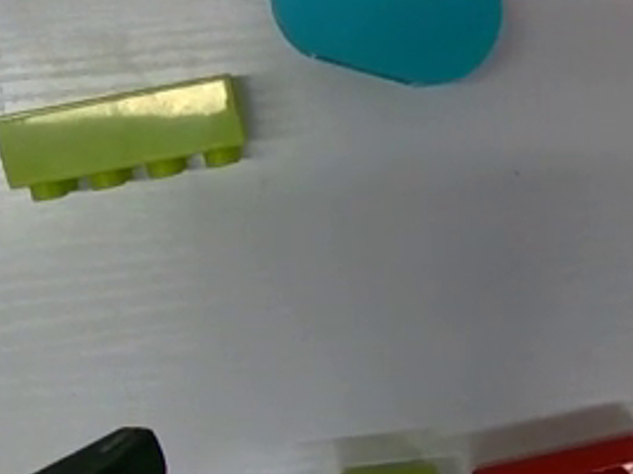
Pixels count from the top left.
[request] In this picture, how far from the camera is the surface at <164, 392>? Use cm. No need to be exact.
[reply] 30 cm
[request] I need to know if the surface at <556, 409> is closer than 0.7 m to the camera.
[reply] Yes
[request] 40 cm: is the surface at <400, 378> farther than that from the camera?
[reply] No
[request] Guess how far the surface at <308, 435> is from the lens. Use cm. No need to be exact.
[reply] 30 cm
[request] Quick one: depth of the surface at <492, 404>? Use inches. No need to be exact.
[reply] 12 in
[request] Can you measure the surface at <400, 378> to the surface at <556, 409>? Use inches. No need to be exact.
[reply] 2 in
